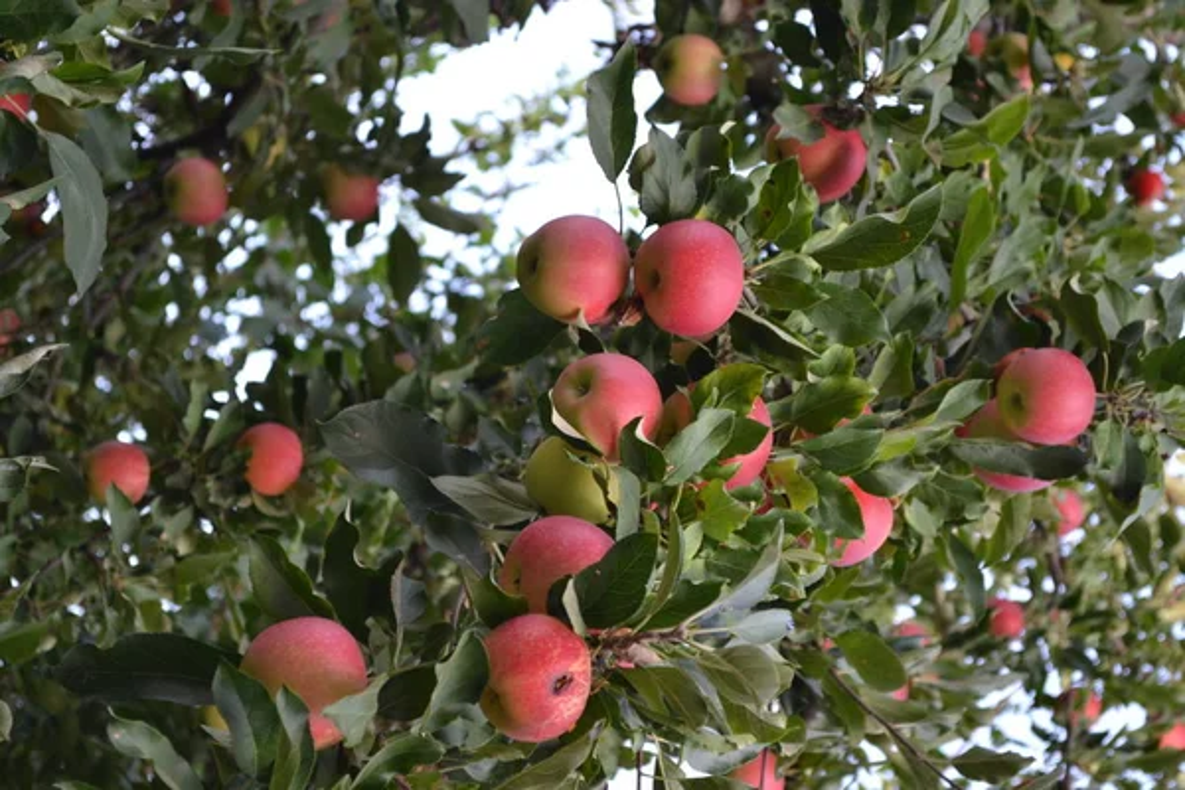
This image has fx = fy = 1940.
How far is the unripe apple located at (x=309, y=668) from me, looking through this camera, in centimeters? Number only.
101.8

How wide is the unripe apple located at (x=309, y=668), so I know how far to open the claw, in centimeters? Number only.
7.0

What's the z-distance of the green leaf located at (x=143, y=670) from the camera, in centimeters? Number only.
104.8

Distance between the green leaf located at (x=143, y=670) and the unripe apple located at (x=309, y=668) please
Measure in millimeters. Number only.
98

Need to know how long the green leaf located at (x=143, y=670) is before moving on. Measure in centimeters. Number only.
9.9

